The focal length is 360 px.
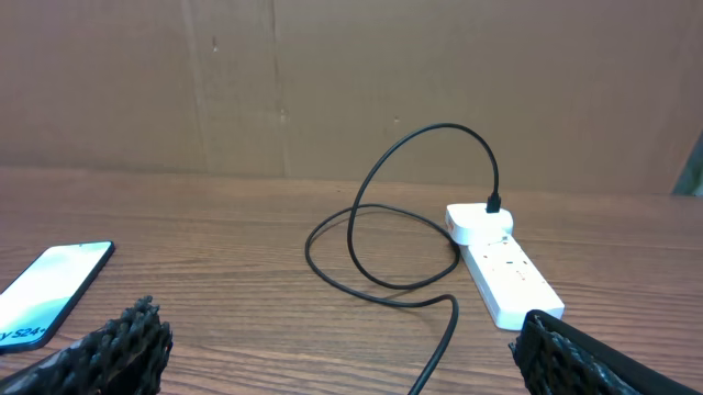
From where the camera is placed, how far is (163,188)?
1.986 feet

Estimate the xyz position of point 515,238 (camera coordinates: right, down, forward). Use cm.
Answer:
(21.7, 5.6, 46.1)

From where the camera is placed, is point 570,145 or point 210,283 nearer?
point 210,283

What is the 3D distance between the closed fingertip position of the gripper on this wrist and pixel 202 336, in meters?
0.28

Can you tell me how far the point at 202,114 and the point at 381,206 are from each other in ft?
1.14

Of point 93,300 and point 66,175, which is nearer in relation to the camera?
point 93,300

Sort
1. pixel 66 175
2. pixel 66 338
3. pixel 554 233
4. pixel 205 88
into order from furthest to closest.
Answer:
1. pixel 66 175
2. pixel 205 88
3. pixel 554 233
4. pixel 66 338

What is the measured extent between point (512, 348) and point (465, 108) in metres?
0.38

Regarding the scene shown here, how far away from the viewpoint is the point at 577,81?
0.52 meters

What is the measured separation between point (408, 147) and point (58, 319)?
1.624ft

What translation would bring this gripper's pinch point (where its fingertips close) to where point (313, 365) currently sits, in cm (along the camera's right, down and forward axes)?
(-2.8, 10.5, 19.7)

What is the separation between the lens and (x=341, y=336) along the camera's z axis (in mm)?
318

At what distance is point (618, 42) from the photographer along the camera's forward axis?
495mm

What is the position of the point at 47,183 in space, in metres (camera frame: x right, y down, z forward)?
(-0.528, -0.021, 0.621)

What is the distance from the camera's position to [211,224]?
49.5 cm

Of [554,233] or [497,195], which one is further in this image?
[554,233]

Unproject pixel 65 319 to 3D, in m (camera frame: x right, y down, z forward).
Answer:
(-0.269, 0.118, 0.335)

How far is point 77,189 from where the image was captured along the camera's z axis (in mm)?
602

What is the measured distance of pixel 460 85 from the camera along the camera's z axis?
0.54 meters

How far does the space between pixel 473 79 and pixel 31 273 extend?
615 millimetres

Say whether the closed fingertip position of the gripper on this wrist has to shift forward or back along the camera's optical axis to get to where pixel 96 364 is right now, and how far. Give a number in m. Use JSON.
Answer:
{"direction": "back", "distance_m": 0.027}

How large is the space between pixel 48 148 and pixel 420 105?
0.70 metres

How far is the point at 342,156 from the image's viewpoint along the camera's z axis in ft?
2.02

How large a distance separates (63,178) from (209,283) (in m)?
0.47

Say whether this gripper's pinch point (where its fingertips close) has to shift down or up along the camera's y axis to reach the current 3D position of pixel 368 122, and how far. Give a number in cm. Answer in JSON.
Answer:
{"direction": "up", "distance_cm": 15.5}

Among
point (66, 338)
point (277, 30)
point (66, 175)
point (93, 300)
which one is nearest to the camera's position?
point (66, 338)

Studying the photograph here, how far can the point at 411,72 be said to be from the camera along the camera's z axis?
544 mm
